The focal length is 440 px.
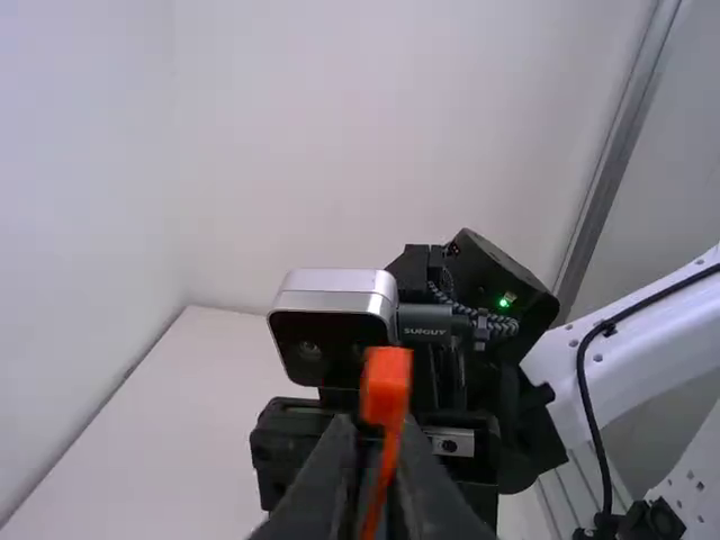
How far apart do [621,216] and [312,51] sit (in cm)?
64.6

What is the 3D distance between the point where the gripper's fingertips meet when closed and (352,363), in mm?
73

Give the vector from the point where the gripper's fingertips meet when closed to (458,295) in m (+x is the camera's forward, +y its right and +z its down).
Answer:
(0.143, 0.047, -0.023)

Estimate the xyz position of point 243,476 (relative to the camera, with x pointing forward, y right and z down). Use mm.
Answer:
(604, -175, 280)

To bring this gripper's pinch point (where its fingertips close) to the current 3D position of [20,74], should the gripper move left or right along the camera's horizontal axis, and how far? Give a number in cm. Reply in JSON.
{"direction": "left", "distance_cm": 36.9}

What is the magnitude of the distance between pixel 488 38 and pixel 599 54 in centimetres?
18.9

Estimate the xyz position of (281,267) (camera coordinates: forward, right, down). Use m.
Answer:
(0.935, -0.187, -0.015)

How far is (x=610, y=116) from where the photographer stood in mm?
775

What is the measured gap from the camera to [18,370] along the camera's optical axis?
513mm

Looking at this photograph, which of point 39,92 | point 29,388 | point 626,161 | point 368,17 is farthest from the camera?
point 626,161

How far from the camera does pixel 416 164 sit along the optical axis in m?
0.827

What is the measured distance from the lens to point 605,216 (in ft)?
2.675

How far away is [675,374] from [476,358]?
0.143m

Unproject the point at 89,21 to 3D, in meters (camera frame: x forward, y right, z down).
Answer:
(0.551, -0.355, -0.320)

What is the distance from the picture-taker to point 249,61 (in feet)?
2.482

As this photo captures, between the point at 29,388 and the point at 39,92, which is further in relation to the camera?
the point at 29,388

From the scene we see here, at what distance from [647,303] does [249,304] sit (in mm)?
829

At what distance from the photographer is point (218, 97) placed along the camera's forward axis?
30.90 inches

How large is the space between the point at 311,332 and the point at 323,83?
27.85 inches

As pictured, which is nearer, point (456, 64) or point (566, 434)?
point (566, 434)

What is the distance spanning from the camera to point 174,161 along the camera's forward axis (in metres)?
0.832

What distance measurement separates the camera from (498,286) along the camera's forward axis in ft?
0.760

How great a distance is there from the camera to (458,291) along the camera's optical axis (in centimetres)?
23.8

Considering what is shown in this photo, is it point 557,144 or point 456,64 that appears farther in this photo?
point 557,144

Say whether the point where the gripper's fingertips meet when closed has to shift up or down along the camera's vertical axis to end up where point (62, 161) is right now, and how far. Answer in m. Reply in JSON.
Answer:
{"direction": "up", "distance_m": 0.174}

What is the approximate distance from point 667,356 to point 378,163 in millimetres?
634

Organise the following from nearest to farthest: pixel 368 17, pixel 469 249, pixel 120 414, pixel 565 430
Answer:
pixel 469 249 < pixel 565 430 < pixel 120 414 < pixel 368 17
